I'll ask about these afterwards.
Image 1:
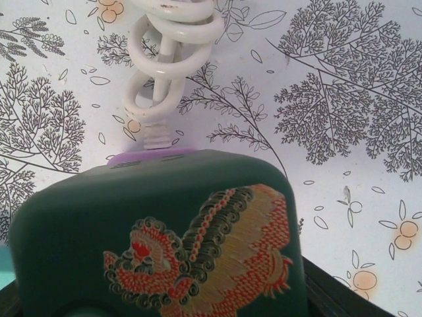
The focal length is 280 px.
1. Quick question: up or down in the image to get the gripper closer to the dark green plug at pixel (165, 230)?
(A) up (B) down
(A)
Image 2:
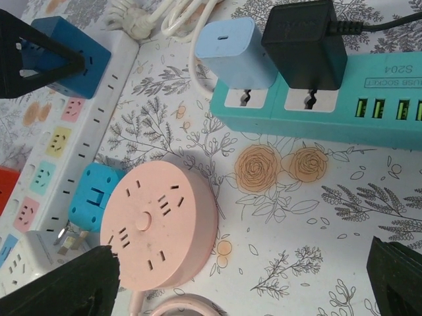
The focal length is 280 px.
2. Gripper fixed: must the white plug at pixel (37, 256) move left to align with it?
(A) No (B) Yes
(A)
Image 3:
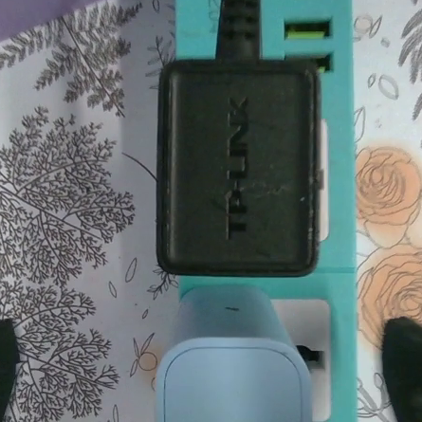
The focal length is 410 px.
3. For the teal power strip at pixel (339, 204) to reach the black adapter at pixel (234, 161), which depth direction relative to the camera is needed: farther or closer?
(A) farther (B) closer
(B)
